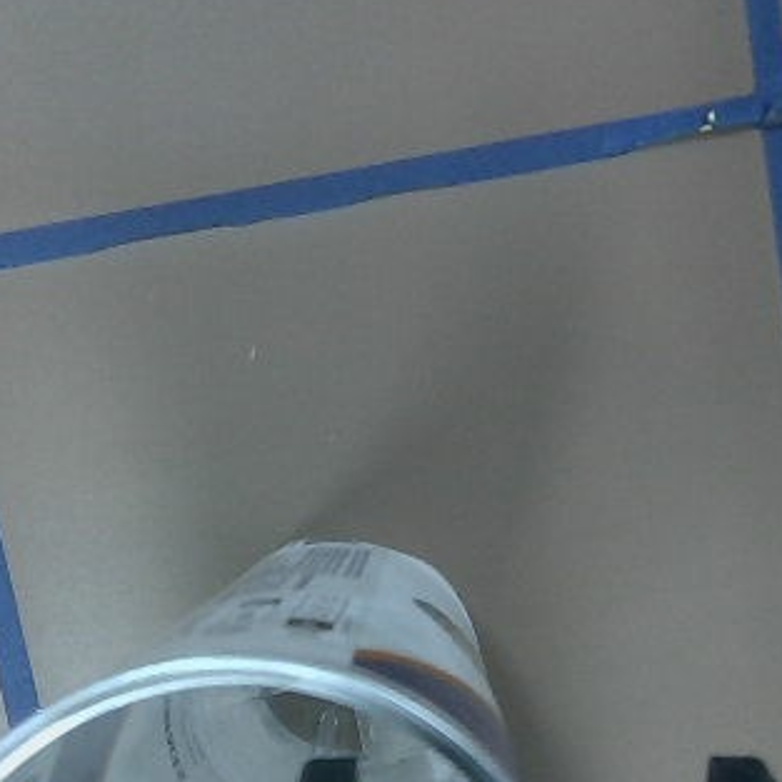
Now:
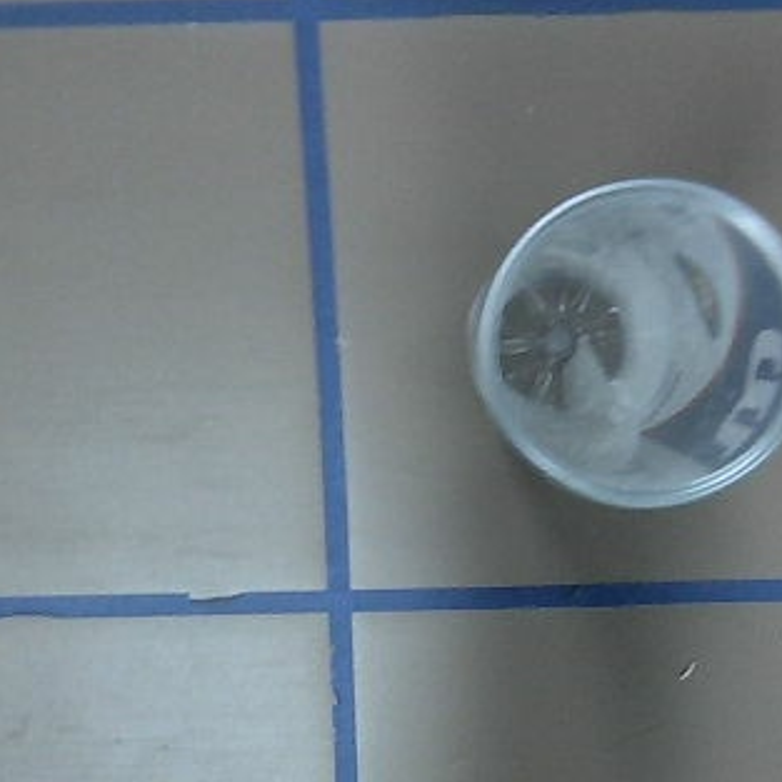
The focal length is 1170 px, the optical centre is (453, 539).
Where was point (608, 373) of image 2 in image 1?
hidden
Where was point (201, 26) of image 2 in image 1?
out of view
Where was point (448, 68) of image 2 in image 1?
[130, 314]
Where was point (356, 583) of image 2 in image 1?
out of view
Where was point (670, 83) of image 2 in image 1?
[439, 285]
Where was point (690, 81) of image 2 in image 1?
[466, 278]
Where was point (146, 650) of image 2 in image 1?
out of view
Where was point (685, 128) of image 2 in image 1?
[471, 341]
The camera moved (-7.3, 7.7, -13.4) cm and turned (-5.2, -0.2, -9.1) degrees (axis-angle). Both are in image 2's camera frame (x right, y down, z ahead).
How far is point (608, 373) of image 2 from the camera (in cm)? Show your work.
Match in image 1: hidden, so can't triangulate
Estimated depth ≈ 47.5 cm
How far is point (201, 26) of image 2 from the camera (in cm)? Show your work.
Match in image 1: out of view, so can't triangulate
Estimated depth ≈ 44.7 cm
